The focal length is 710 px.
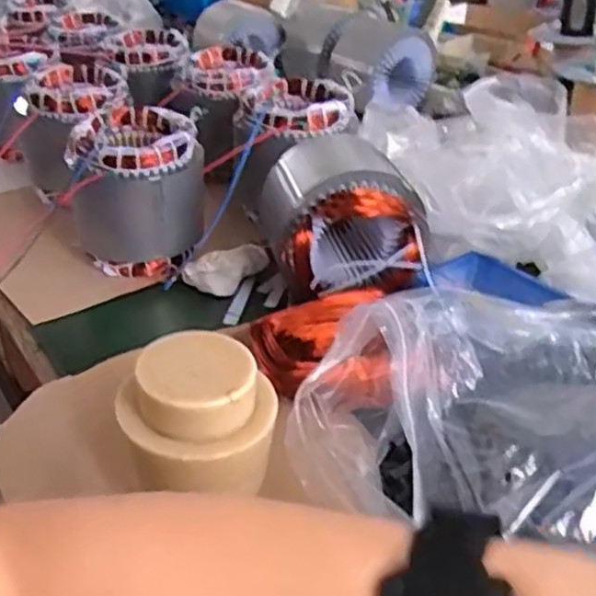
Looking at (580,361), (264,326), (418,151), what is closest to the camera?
(580,361)

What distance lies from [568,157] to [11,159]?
33.13 inches

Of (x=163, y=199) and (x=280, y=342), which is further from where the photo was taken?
(x=163, y=199)

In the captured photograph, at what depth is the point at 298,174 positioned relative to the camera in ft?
2.73

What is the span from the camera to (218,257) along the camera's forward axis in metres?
0.83

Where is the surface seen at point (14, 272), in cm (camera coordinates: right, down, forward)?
(-35.1, -3.2, 83.2)

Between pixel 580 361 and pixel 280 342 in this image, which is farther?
pixel 280 342

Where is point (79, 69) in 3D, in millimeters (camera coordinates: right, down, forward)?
(-331, -344, 1041)

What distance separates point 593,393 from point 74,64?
2.800 feet

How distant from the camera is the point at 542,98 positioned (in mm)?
928

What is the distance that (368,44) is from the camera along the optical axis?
1437 mm

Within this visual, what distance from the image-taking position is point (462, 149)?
0.78 metres

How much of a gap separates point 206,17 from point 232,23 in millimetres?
67

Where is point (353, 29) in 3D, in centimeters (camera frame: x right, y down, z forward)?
(9.6, -51.3, 141.3)

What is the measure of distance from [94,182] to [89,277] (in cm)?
13.7

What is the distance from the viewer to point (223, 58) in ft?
3.75

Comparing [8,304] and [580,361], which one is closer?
[580,361]

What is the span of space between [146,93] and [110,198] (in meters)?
0.35

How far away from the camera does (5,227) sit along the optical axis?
99.2cm

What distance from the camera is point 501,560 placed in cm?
20.8

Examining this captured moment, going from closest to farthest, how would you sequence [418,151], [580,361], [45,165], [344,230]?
[580,361]
[418,151]
[344,230]
[45,165]

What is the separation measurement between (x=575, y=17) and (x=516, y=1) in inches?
21.91

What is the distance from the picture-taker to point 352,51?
1.40m
